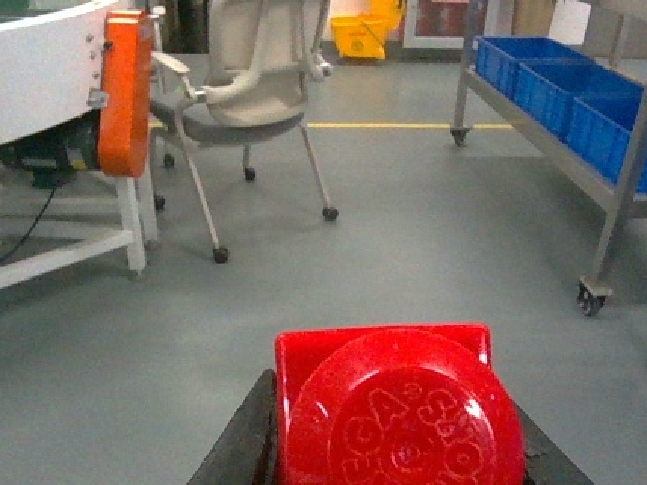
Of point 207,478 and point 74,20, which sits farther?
point 74,20

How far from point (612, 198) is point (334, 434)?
1835 mm

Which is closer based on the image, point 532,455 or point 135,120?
point 532,455

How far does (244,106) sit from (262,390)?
1.922 m

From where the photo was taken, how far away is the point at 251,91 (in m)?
1.926

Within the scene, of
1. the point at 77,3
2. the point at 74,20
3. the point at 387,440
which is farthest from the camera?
the point at 77,3

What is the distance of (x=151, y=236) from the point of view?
2138 millimetres

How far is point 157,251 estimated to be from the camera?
83.74 inches

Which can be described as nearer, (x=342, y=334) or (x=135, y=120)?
(x=342, y=334)

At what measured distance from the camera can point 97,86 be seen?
157.4 centimetres

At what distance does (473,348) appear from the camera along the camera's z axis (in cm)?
8.8

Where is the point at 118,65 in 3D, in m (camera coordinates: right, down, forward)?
(-0.535, -0.460, 1.584)

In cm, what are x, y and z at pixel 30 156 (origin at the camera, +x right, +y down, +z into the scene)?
(-78.6, -23.0, 162.2)

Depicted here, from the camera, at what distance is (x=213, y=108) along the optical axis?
74.27 inches

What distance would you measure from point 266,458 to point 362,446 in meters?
0.015

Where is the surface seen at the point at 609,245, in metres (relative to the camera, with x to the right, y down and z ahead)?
(0.819, 0.010, 1.747)

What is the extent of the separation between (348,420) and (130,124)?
1.636 metres

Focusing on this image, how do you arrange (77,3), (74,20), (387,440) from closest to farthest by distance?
(387,440) < (74,20) < (77,3)

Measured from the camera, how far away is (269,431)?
0.259 feet

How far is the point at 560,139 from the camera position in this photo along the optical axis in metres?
2.094

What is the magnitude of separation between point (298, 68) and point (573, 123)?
919mm

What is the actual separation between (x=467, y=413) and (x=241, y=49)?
1.866m

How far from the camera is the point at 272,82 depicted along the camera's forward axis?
1972 millimetres
